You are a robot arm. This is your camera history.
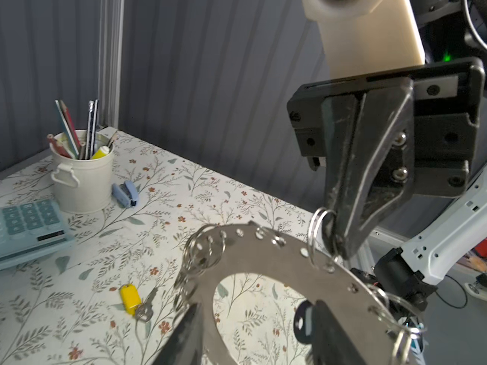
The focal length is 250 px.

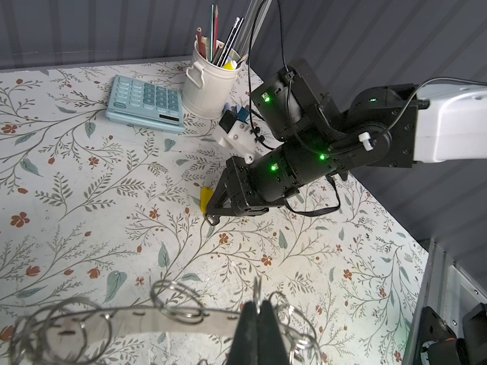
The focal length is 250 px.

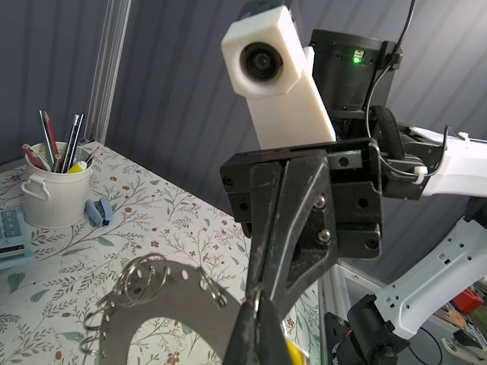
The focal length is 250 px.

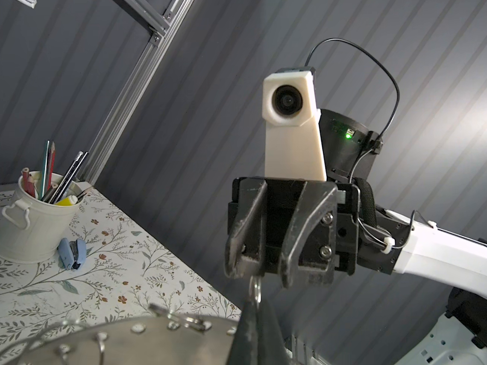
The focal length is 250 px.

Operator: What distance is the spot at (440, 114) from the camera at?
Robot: ~58.5cm
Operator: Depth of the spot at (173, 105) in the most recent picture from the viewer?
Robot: ~70.9cm
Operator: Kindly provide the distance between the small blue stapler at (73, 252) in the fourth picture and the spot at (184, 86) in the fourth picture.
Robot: ~45.1cm
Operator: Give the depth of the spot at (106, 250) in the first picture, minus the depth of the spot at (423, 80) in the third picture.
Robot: -9.2cm
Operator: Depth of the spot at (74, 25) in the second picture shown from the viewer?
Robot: ~44.3cm
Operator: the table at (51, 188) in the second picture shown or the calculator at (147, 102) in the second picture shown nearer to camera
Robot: The table
